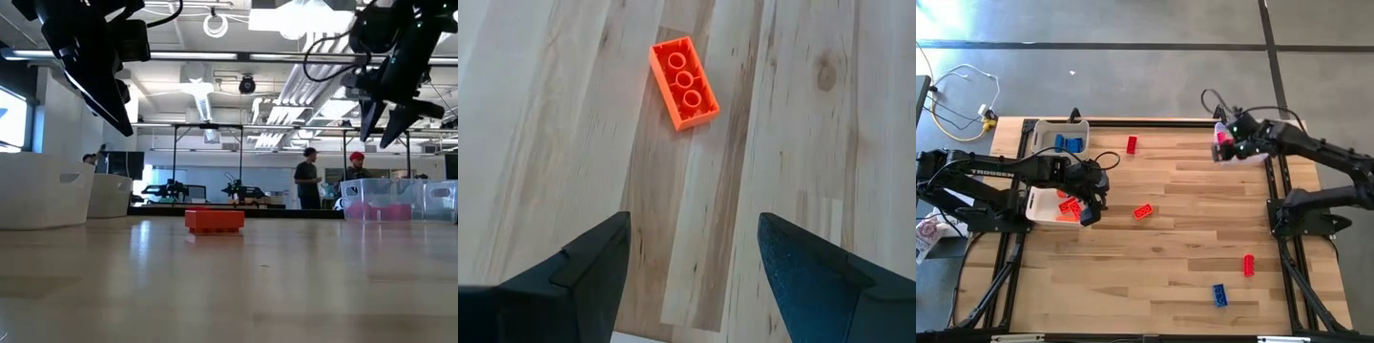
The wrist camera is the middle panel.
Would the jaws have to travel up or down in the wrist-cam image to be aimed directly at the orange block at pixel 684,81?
Up.

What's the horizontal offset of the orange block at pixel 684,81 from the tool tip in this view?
Left by 0.001 meters.

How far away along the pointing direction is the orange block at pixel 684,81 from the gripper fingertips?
0.150 meters.

